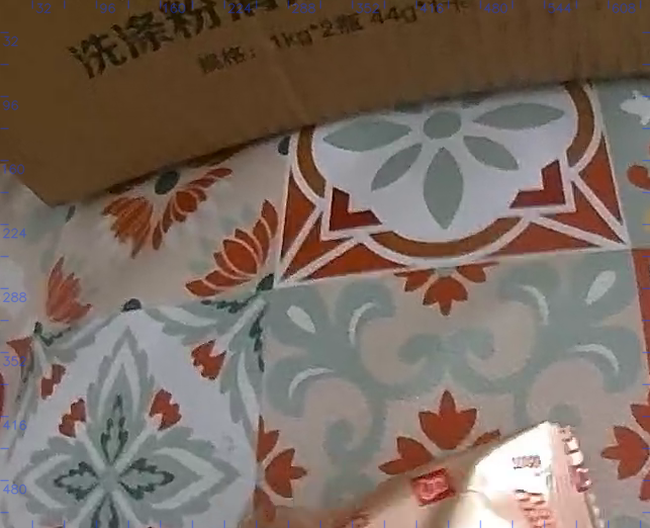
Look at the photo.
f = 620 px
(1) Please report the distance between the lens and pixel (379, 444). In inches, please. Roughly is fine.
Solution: From where the picture was taken, pixel (379, 444) is about 5 in away.
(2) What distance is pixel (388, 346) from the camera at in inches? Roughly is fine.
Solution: By my estimate, pixel (388, 346) is 6 in from the camera.
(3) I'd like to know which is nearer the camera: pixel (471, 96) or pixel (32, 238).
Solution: Pixel (471, 96) and pixel (32, 238) differ in depth, and the closer of them is pixel (471, 96).
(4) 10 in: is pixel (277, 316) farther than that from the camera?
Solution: Nope.
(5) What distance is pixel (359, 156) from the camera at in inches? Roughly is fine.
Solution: In this image, the depth of pixel (359, 156) is roughly 7 in.
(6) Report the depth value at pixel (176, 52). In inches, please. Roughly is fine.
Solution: The distance from the camera to pixel (176, 52) is 6 in.
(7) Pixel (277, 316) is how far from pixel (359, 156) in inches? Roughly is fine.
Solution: From pixel (359, 156) to pixel (277, 316) it is 2 in.
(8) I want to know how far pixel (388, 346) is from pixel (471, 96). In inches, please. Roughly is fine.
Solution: The straight-line distance between pixel (388, 346) and pixel (471, 96) is 3 in.
